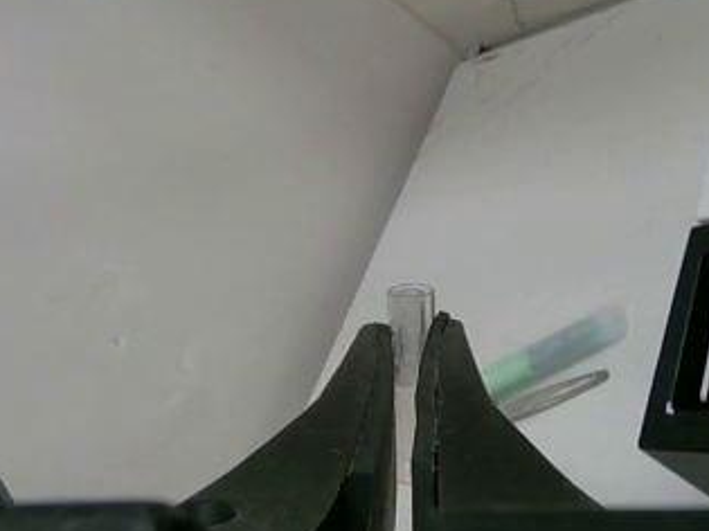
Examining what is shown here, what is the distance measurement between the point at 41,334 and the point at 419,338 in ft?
2.23

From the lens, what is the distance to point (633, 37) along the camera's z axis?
73.3 centimetres

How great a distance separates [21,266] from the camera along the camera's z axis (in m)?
0.76

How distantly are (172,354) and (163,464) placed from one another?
0.10m

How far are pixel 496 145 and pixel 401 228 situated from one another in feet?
0.41

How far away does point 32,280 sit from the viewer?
29.90 inches

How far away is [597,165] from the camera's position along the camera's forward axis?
0.68 meters

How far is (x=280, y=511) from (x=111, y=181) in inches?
29.87

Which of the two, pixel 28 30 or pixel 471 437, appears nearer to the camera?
pixel 471 437

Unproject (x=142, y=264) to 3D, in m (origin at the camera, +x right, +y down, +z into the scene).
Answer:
(-0.184, -0.002, 0.807)

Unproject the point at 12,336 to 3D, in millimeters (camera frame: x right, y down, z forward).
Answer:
(-273, 56, 748)

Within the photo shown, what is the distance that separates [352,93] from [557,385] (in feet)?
1.49

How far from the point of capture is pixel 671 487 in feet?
1.58

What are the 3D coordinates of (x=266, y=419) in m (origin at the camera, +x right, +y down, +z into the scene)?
(-0.080, 0.144, 0.854)

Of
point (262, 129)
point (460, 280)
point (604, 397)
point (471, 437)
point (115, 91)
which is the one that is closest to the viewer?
point (471, 437)

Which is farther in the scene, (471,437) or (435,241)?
(435,241)

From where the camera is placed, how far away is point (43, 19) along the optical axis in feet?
2.56

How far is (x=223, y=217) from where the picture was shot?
0.85 meters

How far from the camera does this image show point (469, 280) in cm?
73.6

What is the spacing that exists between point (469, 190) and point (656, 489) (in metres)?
0.38

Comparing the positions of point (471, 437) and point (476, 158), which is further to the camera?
point (476, 158)

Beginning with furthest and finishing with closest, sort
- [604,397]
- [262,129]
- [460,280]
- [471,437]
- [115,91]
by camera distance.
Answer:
[262,129]
[115,91]
[460,280]
[604,397]
[471,437]

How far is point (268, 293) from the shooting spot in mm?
866
